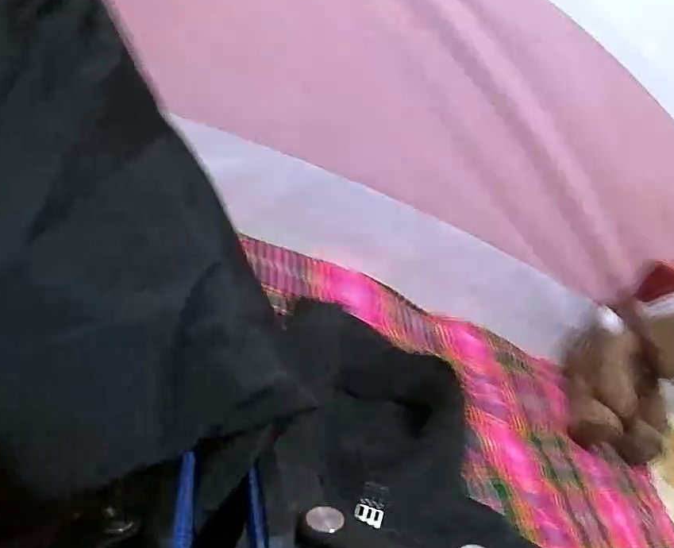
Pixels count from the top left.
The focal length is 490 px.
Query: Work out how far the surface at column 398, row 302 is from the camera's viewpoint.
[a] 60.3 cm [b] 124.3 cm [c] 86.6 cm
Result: [c]
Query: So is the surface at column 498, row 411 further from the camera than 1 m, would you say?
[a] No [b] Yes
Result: [a]
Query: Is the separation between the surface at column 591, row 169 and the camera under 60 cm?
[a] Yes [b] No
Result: [b]
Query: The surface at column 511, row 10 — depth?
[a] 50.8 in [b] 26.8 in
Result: [b]
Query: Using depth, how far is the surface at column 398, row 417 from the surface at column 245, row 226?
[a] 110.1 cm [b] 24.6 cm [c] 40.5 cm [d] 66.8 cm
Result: [c]
